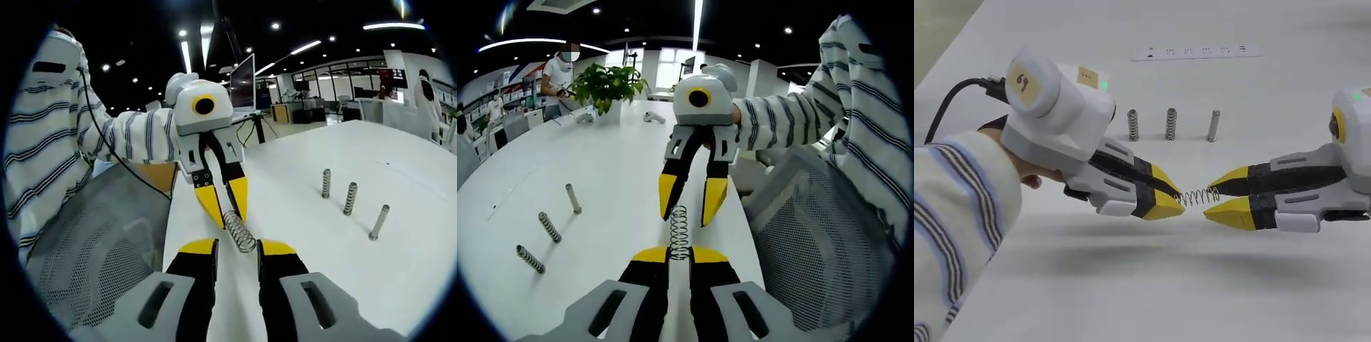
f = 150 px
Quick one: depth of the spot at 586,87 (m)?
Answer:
~0.502 meters
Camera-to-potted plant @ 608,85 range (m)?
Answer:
~0.527 meters
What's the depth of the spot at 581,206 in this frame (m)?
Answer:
~0.230 meters
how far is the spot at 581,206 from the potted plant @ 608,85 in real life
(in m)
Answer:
~0.574 meters
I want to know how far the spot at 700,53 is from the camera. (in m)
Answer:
~4.106 meters
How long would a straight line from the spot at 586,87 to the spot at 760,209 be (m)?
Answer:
~0.798 meters
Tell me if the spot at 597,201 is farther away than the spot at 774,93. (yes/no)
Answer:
no
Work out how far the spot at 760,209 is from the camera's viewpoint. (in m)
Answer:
~0.271 meters
